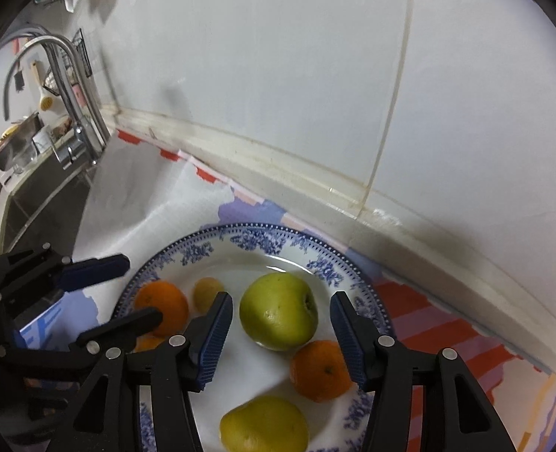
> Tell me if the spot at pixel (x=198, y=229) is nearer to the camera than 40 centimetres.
Yes.
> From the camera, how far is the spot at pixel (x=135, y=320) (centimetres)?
The spot at pixel (x=135, y=320) has a depth from the camera of 9.6 centimetres.
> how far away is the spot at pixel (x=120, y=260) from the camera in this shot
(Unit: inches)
Measured from the camera, the spot at pixel (x=120, y=260) is 5.0 inches away.
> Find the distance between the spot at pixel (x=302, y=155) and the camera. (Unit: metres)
The distance from the camera to the spot at pixel (x=302, y=155) is 0.172 metres.
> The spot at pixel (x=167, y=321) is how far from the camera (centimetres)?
The spot at pixel (x=167, y=321) is at a depth of 13.0 centimetres.
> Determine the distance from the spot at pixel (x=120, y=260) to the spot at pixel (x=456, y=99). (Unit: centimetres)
The distance separating the spot at pixel (x=120, y=260) and the spot at pixel (x=456, y=99) is roughly 21.9 centimetres.
